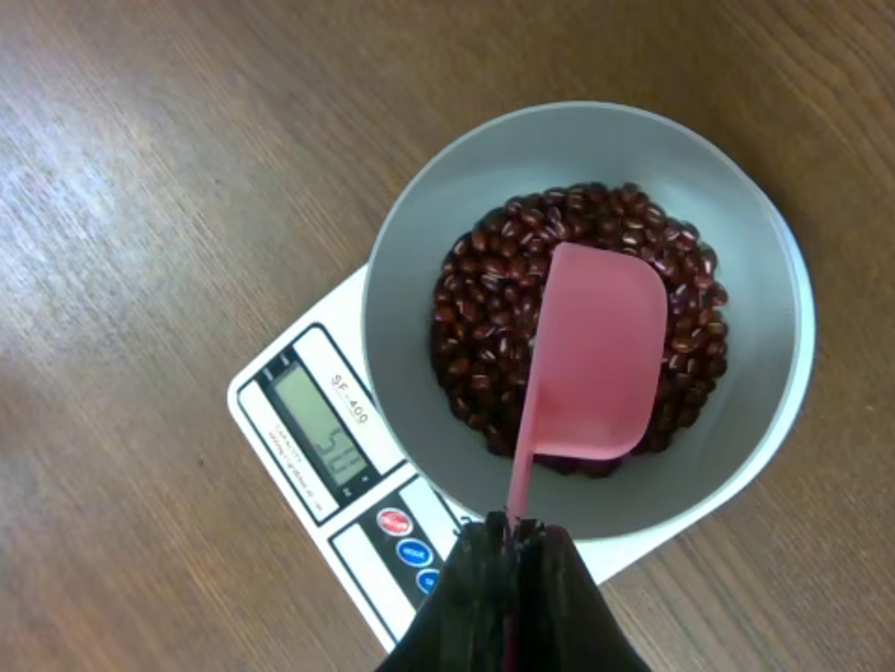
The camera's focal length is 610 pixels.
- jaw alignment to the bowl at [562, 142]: Right: 0.010 m, up: 0.048 m
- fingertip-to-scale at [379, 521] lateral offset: Left: 0.060 m
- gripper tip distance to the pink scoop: 0.047 m
